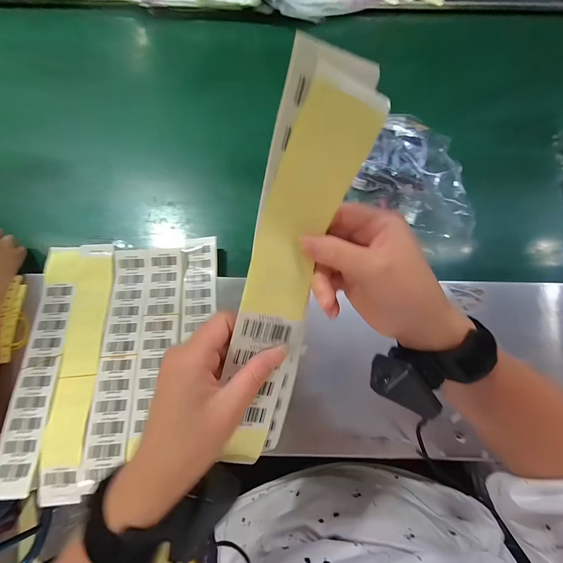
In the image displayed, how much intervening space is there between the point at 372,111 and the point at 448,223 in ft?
1.132

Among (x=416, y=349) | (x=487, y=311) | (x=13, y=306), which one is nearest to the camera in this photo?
(x=416, y=349)

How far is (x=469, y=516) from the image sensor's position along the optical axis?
345 millimetres

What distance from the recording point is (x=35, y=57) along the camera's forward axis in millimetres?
744

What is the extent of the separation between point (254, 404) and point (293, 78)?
0.754 ft

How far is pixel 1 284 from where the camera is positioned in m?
0.393

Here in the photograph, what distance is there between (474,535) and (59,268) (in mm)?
673

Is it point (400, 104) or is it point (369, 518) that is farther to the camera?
point (400, 104)

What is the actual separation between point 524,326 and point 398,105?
777 mm

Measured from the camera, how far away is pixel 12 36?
2.305 feet

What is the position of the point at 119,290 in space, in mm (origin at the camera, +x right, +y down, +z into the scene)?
(-245, 14, 401)

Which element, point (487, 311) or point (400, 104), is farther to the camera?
point (400, 104)

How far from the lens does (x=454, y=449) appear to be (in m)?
0.344

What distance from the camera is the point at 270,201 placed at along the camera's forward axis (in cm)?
17.7

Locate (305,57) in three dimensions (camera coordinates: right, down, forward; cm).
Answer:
(1.3, -12.2, 14.4)

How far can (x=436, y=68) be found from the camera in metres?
0.790

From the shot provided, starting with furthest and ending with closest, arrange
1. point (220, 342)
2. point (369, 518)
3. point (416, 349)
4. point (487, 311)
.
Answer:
point (487, 311) → point (369, 518) → point (416, 349) → point (220, 342)

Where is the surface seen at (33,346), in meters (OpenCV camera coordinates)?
(-0.348, 0.091, 0.372)

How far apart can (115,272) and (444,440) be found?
1.725 ft

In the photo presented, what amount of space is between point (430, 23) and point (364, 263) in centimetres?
101.0

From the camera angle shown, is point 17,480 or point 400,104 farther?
point 400,104

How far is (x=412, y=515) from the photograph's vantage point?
0.312 metres

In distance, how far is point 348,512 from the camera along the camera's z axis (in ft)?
1.021
